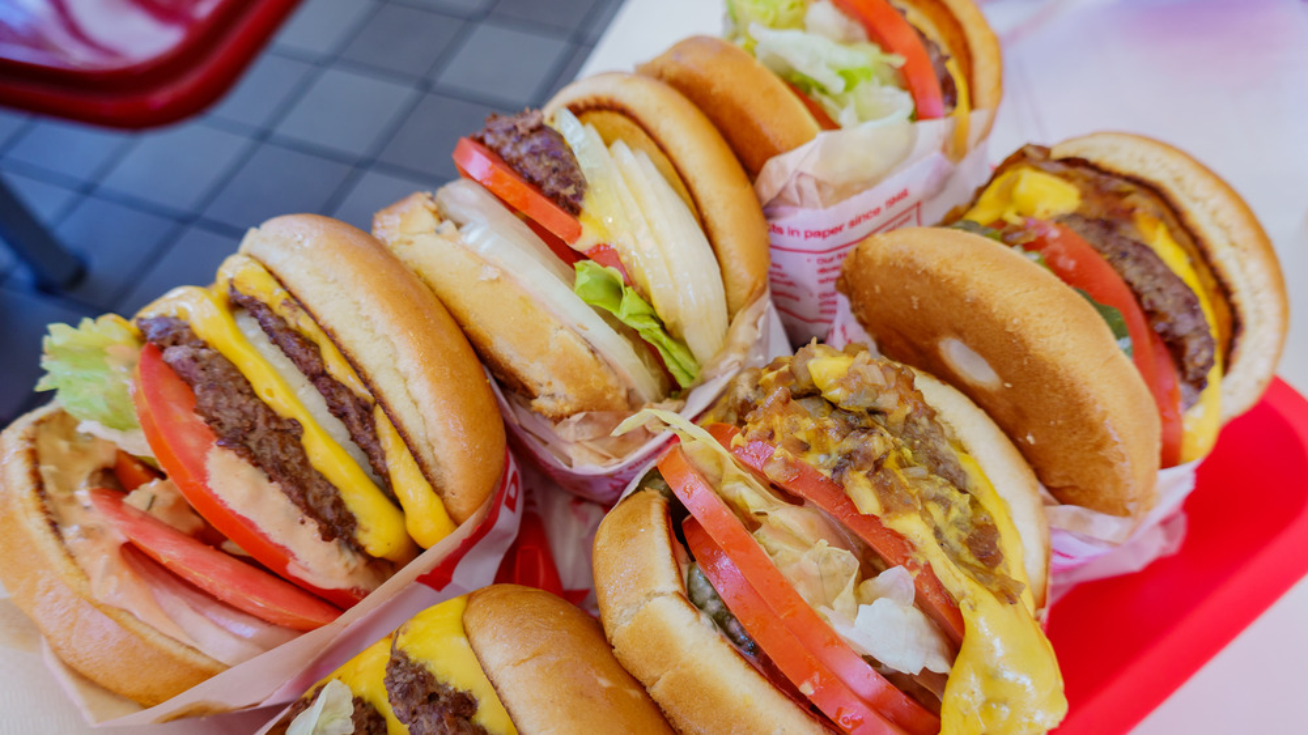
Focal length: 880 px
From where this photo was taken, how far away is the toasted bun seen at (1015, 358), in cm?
20.9
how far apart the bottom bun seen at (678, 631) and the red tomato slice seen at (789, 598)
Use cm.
2.5
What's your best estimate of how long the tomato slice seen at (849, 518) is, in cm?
7.1
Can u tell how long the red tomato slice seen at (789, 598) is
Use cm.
7.9
